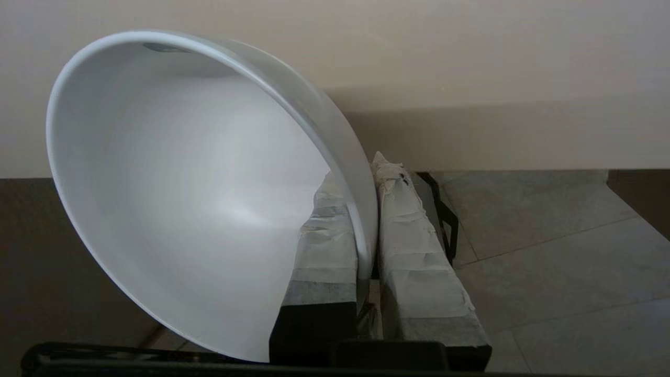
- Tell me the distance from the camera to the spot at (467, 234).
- 118.9 cm.
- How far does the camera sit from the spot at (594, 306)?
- 117.3 cm.
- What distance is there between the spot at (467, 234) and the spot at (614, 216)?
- 43.8 cm.
